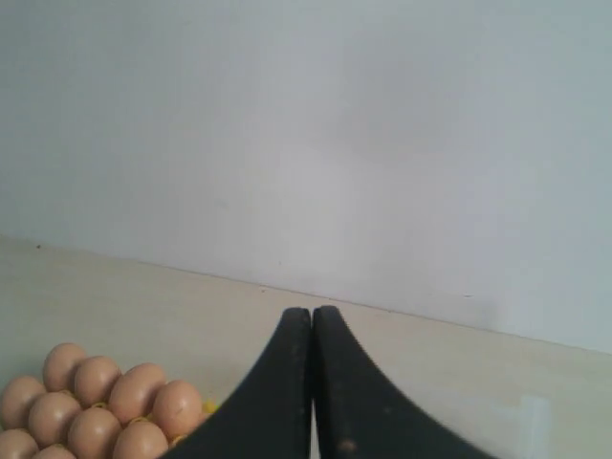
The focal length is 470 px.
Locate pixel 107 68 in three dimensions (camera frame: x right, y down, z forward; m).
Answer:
(-0.265, -0.191, 0.639)

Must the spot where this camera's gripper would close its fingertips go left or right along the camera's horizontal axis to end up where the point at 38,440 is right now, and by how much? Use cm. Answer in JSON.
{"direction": "left", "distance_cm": 22.5}

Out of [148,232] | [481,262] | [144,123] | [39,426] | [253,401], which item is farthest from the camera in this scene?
[148,232]

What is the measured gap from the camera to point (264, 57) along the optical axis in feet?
1.769

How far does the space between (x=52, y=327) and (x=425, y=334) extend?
48.9 cm

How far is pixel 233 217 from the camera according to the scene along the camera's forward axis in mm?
656

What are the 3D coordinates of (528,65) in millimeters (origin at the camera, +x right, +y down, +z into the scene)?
(205, -133, 437)

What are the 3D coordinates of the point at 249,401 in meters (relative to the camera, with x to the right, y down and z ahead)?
(-0.009, 0.031, 0.076)

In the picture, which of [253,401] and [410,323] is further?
[410,323]

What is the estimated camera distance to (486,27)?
1.434 feet

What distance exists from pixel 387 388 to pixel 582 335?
1.772 ft

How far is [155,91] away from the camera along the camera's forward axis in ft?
2.042

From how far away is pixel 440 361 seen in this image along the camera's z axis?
0.533m

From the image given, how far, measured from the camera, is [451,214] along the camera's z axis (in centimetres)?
51.9

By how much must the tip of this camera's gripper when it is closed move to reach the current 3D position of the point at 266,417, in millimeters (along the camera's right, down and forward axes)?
(-7, -3, -49)

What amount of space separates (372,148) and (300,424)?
47.6cm

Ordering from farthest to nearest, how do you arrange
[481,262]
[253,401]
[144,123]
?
[144,123]
[481,262]
[253,401]

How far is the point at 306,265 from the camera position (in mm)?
639

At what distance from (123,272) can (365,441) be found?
29.66 inches

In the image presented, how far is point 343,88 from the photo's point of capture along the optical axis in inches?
20.37

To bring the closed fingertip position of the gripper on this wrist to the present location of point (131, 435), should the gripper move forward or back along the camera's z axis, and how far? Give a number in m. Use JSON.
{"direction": "forward", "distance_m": 0.256}

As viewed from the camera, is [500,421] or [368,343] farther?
[368,343]

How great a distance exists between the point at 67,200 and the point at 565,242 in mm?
726

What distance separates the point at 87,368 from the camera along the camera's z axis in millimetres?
452

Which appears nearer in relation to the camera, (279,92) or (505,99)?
(505,99)

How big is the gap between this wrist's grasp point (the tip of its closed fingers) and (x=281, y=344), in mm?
26

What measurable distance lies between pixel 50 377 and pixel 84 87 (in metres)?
0.399
